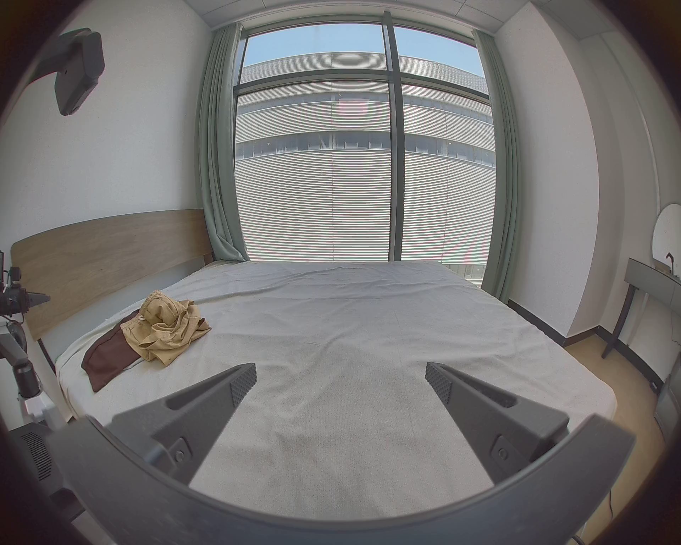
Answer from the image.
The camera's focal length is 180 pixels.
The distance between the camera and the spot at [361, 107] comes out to 121.1 centimetres.
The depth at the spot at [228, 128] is 111.5 centimetres.
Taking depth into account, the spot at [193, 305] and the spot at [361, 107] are 179.2 centimetres apart.
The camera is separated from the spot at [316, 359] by 45.9 centimetres.
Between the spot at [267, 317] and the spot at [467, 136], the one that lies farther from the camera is the spot at [467, 136].
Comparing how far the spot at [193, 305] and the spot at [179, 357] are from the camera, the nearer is the spot at [179, 357].
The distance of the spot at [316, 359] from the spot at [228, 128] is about 176.4 centimetres.
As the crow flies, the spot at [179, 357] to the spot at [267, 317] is 33.9 centimetres.
